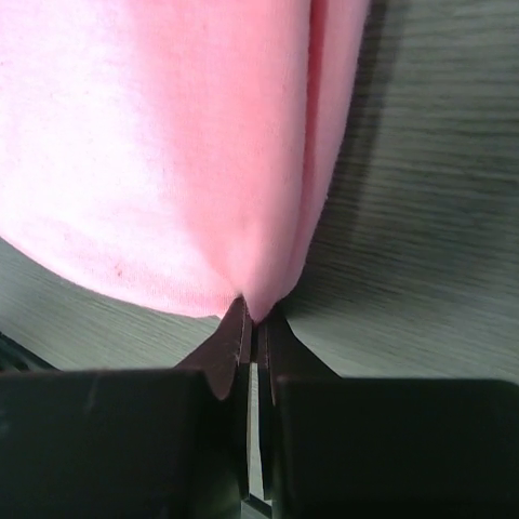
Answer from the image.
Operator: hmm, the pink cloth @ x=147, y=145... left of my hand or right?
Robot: For the pink cloth, it's left.
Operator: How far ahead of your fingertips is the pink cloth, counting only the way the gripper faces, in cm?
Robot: 2.6 centimeters more.
